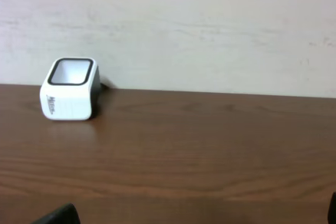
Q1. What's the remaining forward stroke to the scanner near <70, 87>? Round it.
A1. 36 cm

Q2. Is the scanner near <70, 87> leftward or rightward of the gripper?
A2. left

